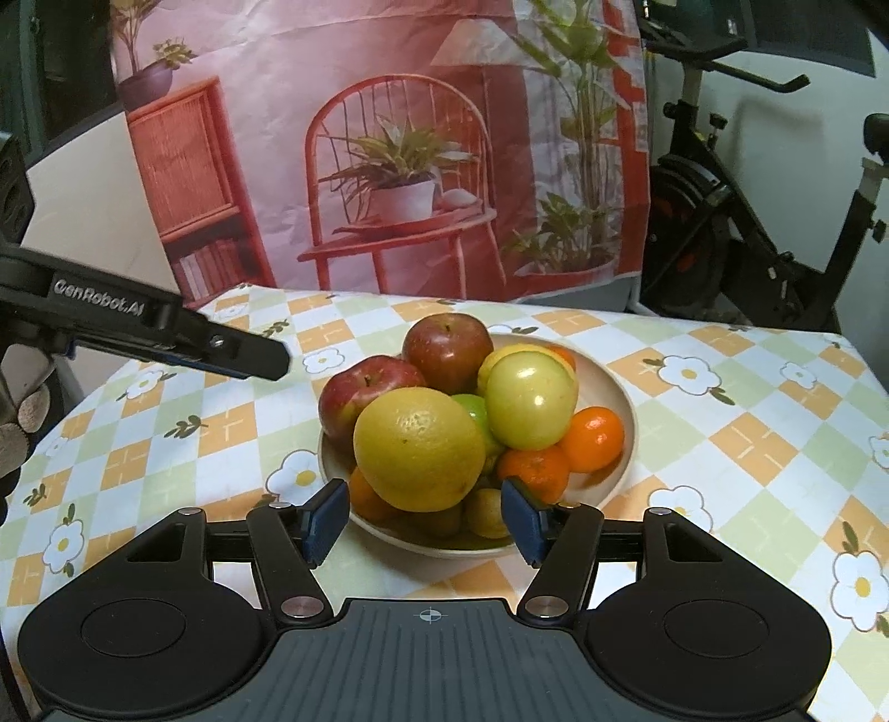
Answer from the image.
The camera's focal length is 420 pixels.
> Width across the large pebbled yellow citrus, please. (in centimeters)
5.8 cm.
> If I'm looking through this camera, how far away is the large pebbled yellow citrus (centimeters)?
16.6 cm.
